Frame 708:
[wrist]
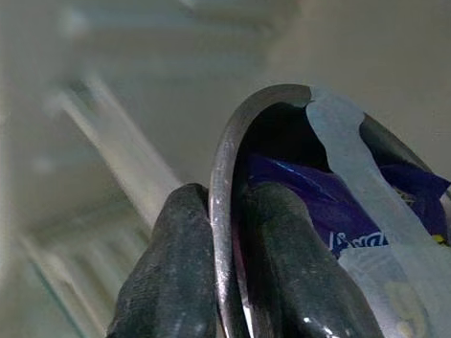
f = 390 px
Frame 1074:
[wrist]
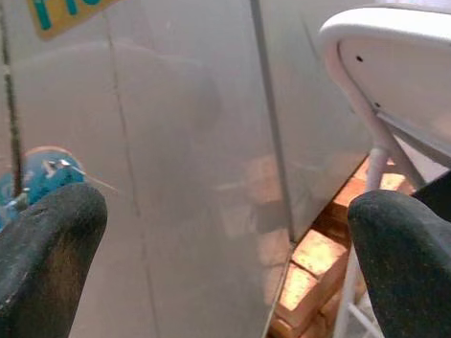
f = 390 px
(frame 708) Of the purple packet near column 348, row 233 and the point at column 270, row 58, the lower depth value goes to the purple packet near column 348, row 233.
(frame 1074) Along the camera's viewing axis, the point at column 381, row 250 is 8.8 centimetres out.
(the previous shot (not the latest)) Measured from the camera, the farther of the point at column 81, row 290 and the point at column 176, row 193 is the point at column 81, row 290.
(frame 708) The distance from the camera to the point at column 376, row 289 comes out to 10.9 centimetres.
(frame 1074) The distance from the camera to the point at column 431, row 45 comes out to 27.1 centimetres.
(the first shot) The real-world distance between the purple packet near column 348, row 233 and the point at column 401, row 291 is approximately 2.1 centimetres.
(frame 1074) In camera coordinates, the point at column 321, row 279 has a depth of 79.2 centimetres.
